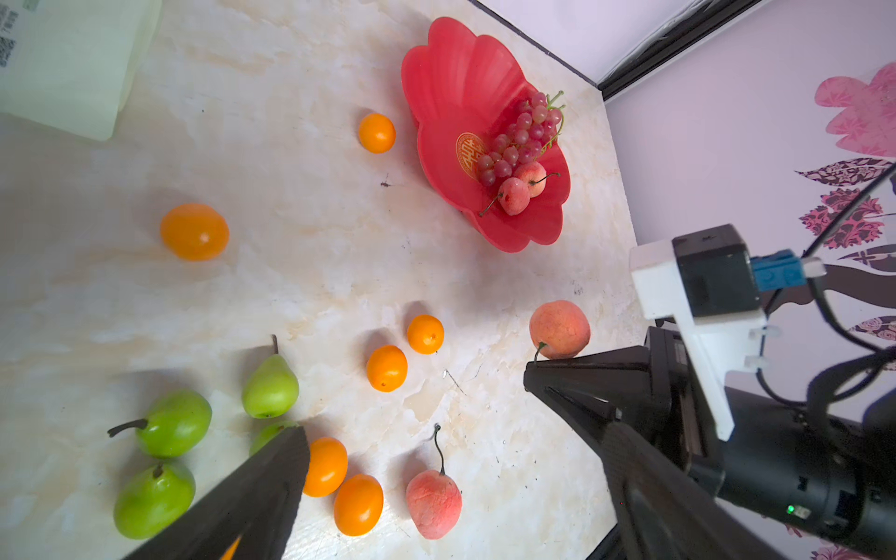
1. If you spun the picture half a turn, which of the peach @ (558, 323) or the green pear @ (172, 426) would sit lower in the frame?
The peach
2. To guard the peach @ (558, 323) against a sideways collision with the green pear @ (172, 426), on which side of the peach @ (558, 323) should a bumper go, right or left?
Left
